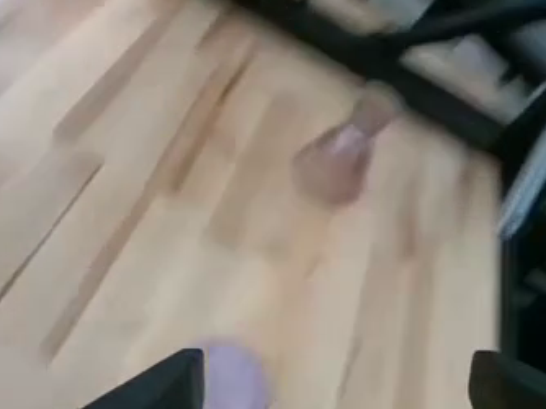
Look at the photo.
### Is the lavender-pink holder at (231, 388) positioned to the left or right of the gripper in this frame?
Hmm, left.

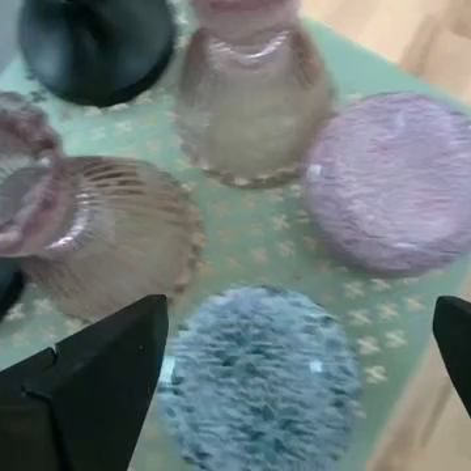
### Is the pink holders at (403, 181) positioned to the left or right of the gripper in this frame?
Hmm, right.

